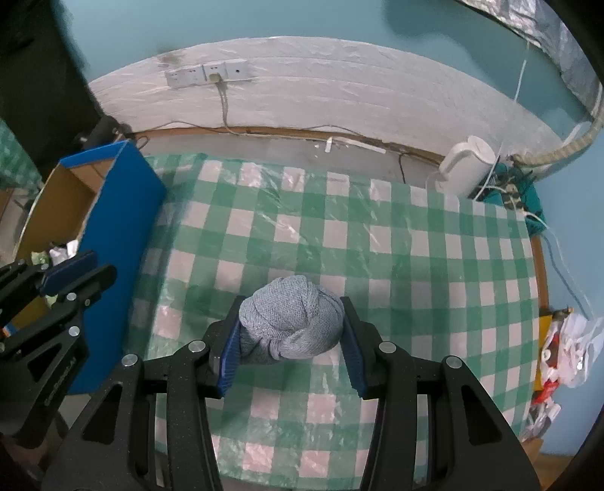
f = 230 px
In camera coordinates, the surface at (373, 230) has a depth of 28.3 cm.
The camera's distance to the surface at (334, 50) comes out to 49.1 cm.
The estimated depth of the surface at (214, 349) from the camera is 7.3 cm.
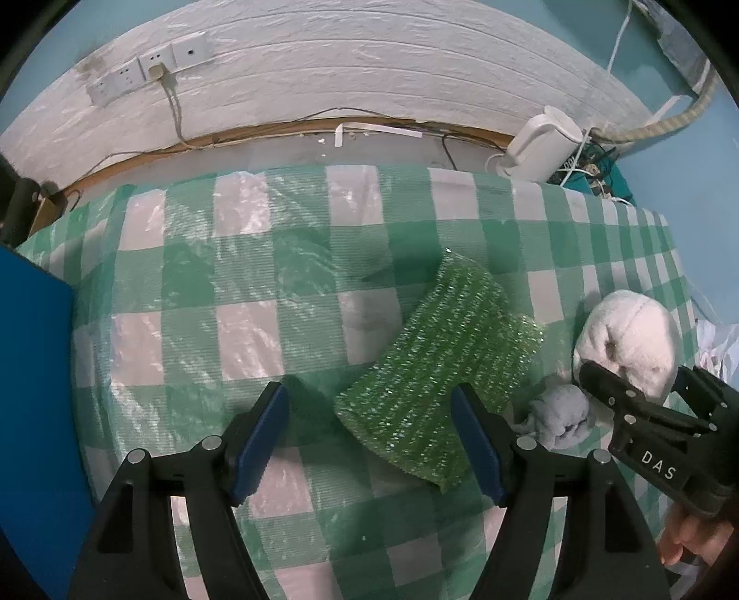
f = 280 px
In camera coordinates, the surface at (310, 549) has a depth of 10.1 cm.
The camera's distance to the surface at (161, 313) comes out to 10.9 cm.
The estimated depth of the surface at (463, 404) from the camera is 9.8 cm.
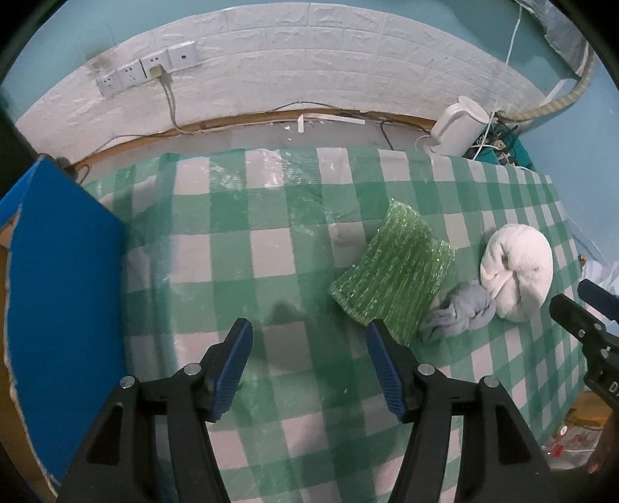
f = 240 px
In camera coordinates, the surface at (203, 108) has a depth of 57.6 cm.
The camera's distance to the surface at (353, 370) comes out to 15.8 cm.
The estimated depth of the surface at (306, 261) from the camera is 17.3 cm.
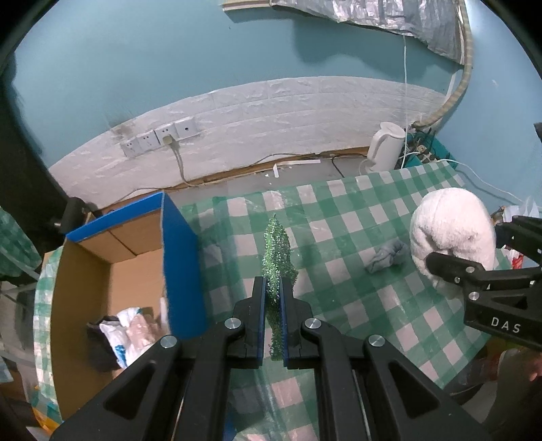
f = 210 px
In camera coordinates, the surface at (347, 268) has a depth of 28.7 cm.
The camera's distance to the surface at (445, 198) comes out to 10.6 cm.
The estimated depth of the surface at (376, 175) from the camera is 35.6 cm.
